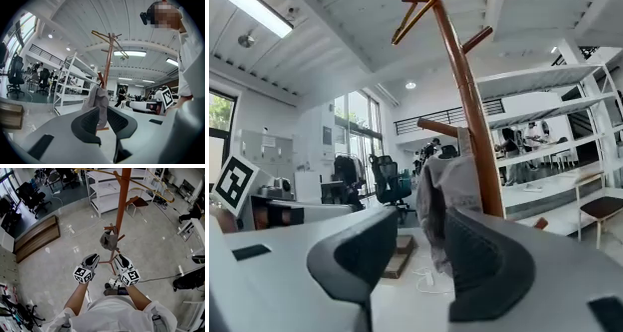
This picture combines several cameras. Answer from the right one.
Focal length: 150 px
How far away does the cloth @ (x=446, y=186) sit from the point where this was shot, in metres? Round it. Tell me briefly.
Roughly 0.2 m from the viewpoint.
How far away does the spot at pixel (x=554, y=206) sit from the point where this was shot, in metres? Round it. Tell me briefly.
Roughly 1.7 m from the viewpoint.
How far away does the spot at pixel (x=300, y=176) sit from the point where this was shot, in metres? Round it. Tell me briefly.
Roughly 2.3 m from the viewpoint.
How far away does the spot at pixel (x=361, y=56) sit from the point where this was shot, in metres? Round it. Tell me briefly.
Roughly 1.8 m from the viewpoint.
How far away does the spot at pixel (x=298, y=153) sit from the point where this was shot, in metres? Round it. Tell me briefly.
Roughly 2.4 m from the viewpoint.
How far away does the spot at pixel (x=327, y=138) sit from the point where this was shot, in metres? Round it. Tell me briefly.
Roughly 3.6 m from the viewpoint.
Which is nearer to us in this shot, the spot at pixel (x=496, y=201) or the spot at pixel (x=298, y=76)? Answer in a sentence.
The spot at pixel (x=496, y=201) is in front.
